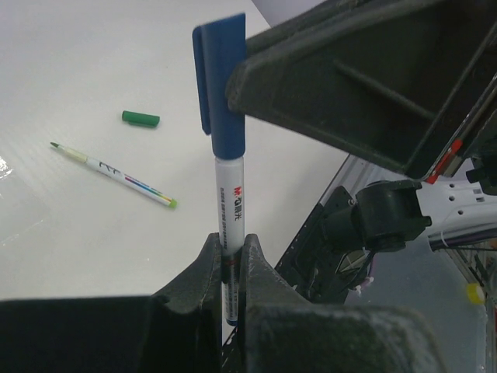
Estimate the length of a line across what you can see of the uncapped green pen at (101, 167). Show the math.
Physical span ≈ 13.6 cm
Edges: (51, 142), (176, 205)
Span in pixels = √((176 - 51)² + (205 - 142)²) = 140 px
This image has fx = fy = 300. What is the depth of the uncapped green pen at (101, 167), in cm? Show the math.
Depth = focal length × physical span / span in pixels = 300 × 13.6 / 140 = 29.1 cm
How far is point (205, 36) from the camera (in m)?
0.079
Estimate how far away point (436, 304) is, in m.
0.616
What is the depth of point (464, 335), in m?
0.642
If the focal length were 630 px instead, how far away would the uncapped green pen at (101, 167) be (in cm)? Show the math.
Depth = focal length × physical span / span in pixels = 630 × 13.6 / 140 = 61.2 cm
